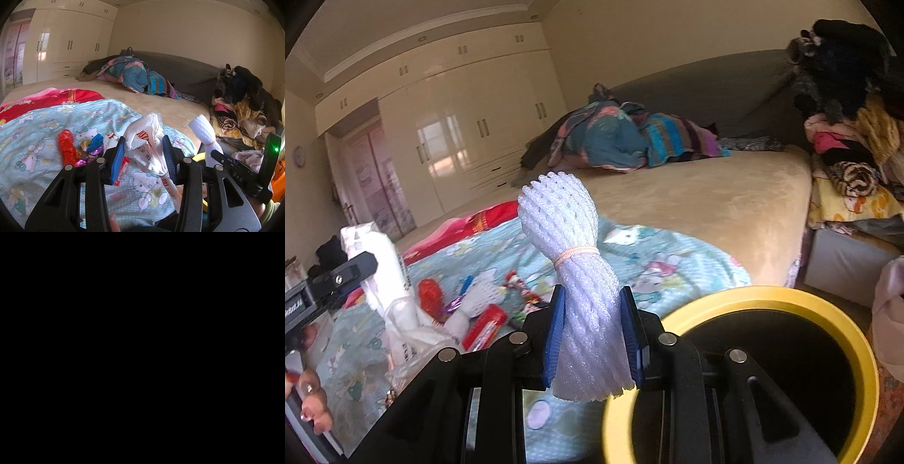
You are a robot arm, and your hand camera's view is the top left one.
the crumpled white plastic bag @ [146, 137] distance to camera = 12.0 centimetres
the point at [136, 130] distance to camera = 12.0 centimetres
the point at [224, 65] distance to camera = 129.1 centimetres
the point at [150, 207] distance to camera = 18.5 centimetres
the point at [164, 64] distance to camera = 170.7 centimetres
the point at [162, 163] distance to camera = 11.8 centimetres
